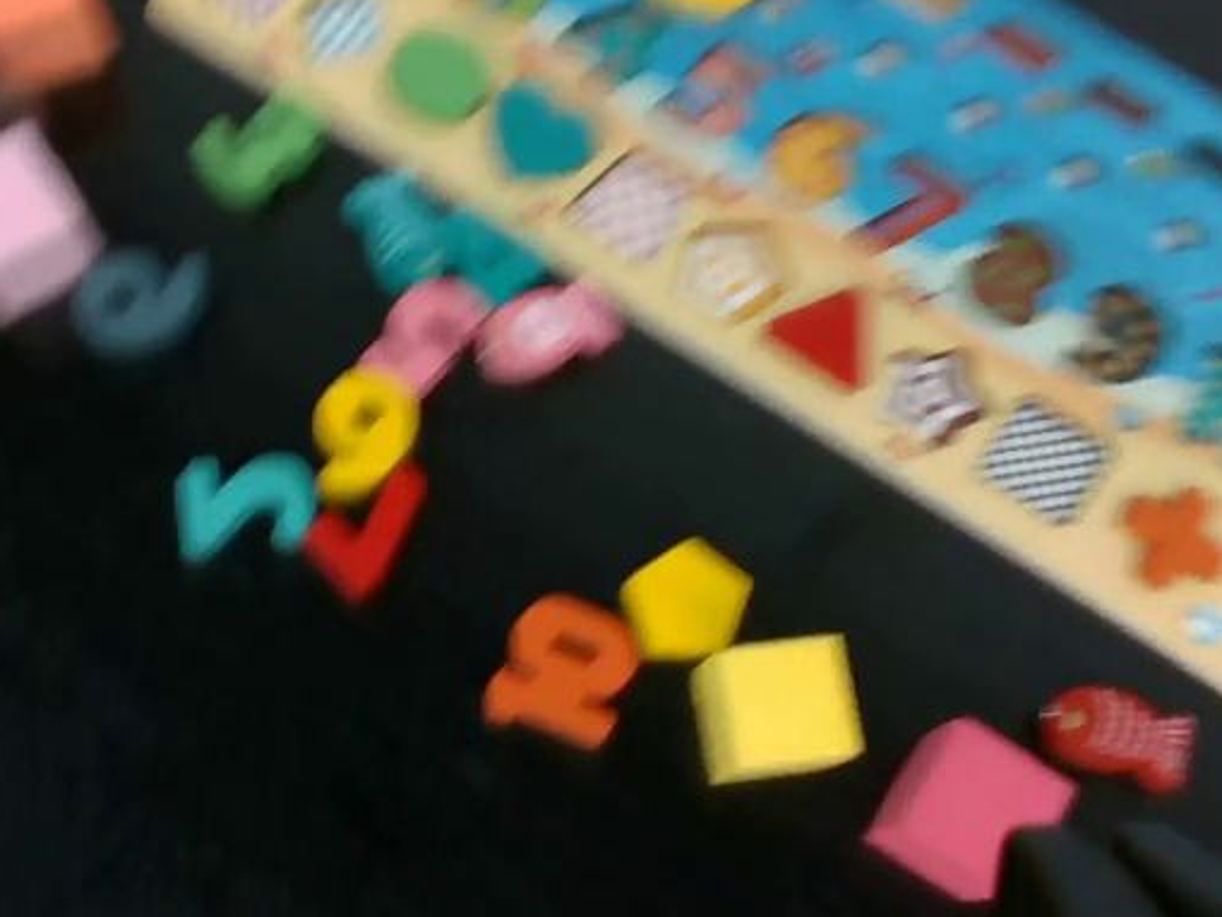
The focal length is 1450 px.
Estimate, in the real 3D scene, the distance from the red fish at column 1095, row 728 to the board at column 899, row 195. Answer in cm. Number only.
20.0

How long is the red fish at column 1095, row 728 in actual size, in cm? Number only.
4.9

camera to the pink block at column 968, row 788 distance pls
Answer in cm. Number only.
43.7

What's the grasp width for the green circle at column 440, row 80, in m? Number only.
0.038

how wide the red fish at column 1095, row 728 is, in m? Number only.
0.027

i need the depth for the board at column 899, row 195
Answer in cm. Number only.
52.9

